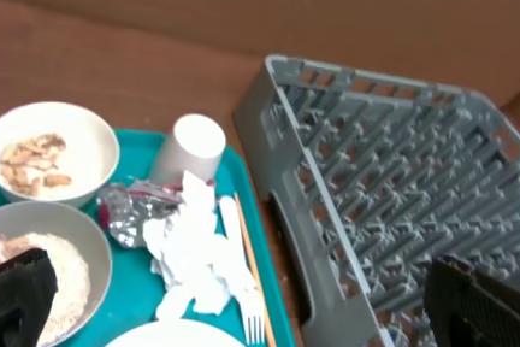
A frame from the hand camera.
Q1. Distance the end effector must still advance to come level with the teal tray at (125, 311)? Reply in plain English.
A1. 6.6 inches forward.

Q2. Teleop check — nudging the hand 20 inches forward, would it still be short of the white cup at (195, 142)? Yes or no?
A2. no

Q3. remaining fingertip advance to the small white bowl at (31, 119)? Reply in plain English.
A3. Around 11.6 inches forward.

Q4. Does the small white bowl at (31, 119) lie left or right of the jaws? Reply in plain English.
A4. Hmm, left.

Q5. What's the image-vertical offset of the teal tray at (125, 311) from the gripper's line in the wrist camera? Reply in plain English.
A5. Target offset 8.8 inches down.

Q6. For alignment with the white cup at (195, 142), what lateral step should the arm take? Reply in plain English.
A6. Maybe 1.8 inches to the left.

